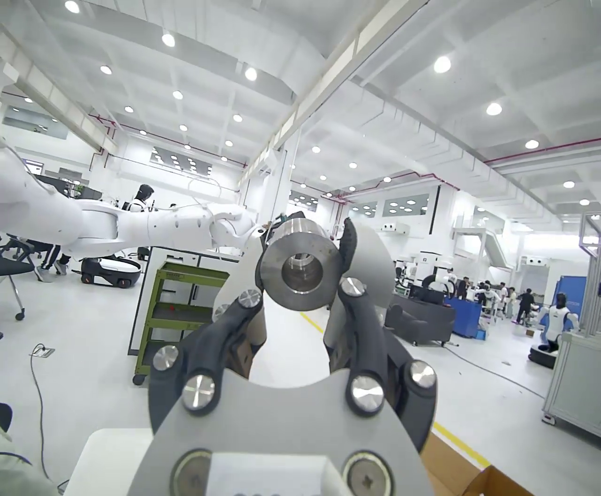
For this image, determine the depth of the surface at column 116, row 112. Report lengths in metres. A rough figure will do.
about 6.3 metres
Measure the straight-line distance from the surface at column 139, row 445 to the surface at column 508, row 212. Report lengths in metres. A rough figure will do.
about 8.9 metres
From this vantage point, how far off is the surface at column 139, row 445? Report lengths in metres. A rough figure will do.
about 0.5 metres
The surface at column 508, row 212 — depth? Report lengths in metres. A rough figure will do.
about 6.1 metres
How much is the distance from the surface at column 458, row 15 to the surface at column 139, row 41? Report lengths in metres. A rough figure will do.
about 4.8 metres
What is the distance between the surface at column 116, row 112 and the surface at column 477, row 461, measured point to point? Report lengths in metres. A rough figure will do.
about 9.7 metres
